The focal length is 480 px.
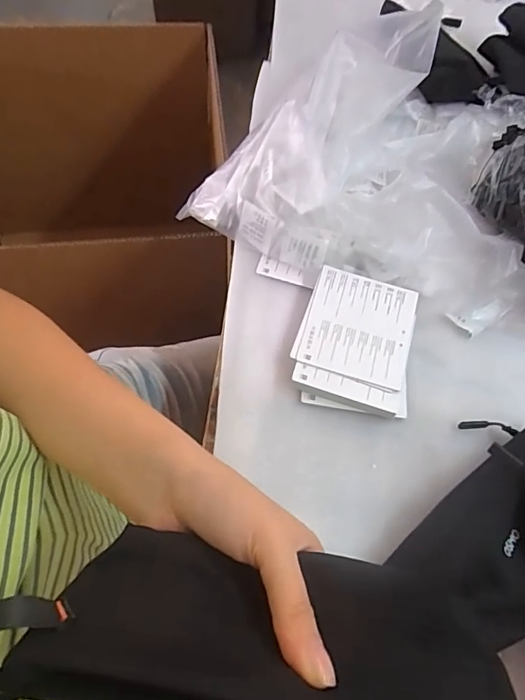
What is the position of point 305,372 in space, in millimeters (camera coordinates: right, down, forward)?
(36, 19, 400)

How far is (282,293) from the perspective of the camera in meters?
0.454

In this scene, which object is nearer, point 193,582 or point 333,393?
point 193,582

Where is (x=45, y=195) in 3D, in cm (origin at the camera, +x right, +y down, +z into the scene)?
(-50.1, -35.7, 110.3)

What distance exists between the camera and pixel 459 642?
0.201 meters

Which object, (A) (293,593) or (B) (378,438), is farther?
(B) (378,438)

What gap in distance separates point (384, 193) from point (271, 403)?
20.5 cm

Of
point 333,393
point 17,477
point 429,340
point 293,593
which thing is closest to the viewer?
point 293,593

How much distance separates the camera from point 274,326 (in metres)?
0.438

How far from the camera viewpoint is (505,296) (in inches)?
17.36

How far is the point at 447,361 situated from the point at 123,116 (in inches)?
34.39

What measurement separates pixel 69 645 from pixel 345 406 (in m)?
0.272

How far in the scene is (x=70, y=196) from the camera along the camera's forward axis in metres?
1.103

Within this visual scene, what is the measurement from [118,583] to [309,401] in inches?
8.95

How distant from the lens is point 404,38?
1.683ft

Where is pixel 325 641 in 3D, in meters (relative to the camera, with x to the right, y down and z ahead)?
(0.026, 0.119, 0.200)

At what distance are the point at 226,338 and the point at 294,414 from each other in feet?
0.300

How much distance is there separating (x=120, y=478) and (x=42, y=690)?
3.92 inches

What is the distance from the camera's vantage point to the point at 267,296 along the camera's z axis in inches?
17.81

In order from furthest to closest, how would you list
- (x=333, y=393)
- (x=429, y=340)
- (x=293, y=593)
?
(x=429, y=340) → (x=333, y=393) → (x=293, y=593)

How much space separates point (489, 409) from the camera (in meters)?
0.413

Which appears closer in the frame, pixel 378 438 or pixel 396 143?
pixel 378 438

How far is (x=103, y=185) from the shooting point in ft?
3.572
